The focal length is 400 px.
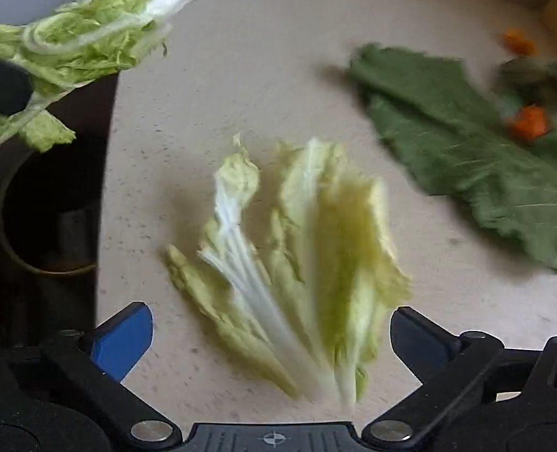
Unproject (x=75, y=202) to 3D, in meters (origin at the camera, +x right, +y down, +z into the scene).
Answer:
(-0.328, -0.039, 0.603)

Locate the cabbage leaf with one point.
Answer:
(297, 263)

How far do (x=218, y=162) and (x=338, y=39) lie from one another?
0.161 m

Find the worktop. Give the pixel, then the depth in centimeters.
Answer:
[275,68], 28.5 centimeters

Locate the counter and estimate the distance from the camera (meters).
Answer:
(221, 68), 0.279 meters

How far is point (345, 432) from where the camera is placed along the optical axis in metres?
0.059

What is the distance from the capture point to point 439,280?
0.221 m

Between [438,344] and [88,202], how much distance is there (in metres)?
0.624

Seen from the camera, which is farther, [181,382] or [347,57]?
[347,57]

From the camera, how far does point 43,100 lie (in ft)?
0.461

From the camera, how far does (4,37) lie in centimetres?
12.8

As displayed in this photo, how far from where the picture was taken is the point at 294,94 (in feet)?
0.899

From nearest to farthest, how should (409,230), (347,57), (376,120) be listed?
1. (409,230)
2. (376,120)
3. (347,57)

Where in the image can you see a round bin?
(47, 220)

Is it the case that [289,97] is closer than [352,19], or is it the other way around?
[289,97]

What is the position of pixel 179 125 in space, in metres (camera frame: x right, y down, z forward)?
(-0.063, -0.064, 0.250)

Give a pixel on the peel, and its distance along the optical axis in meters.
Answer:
(529, 122), 0.254 meters

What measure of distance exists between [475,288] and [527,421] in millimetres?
185

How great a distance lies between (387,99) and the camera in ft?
0.901

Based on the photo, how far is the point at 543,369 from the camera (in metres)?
0.069

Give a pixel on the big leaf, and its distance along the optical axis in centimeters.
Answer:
[492,155], 25.6 centimeters

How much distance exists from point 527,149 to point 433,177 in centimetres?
9.0

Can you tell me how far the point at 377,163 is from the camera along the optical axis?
254 mm
